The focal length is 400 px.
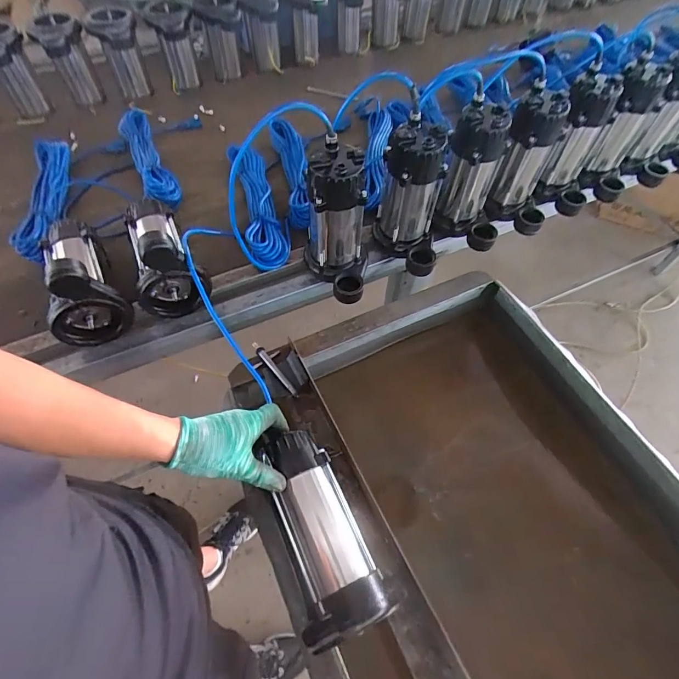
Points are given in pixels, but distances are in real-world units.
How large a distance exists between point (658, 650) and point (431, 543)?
1.166 ft

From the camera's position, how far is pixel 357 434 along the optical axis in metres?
0.73

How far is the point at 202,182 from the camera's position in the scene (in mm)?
985

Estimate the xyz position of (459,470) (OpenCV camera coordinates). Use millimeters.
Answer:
(219, 239, 734)

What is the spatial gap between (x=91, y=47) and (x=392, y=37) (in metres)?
0.93

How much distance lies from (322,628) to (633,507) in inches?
23.33

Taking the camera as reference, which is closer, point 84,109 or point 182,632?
point 182,632

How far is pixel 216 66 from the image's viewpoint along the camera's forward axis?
129.5cm

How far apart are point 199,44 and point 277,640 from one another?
181.2cm

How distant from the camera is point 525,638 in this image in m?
0.66

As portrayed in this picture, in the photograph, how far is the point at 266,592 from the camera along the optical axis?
1.20m

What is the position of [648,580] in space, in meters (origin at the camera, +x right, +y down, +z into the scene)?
(0.498, 0.389, 0.648)

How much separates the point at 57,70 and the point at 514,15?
1554 millimetres

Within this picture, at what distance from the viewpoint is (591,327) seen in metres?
1.76

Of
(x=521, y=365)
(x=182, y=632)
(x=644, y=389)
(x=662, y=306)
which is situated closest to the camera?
(x=182, y=632)

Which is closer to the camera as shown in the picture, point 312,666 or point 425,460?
point 312,666

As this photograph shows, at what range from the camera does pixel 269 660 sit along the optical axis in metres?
1.05

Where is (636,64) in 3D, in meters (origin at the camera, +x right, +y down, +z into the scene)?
(0.592, -0.547, 0.799)

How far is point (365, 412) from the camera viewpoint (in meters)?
0.75

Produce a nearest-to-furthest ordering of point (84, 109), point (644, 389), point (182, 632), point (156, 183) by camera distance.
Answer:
point (182, 632), point (156, 183), point (84, 109), point (644, 389)

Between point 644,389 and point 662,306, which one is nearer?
point 644,389

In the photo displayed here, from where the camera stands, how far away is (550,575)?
0.68 m

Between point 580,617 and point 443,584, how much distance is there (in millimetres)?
216
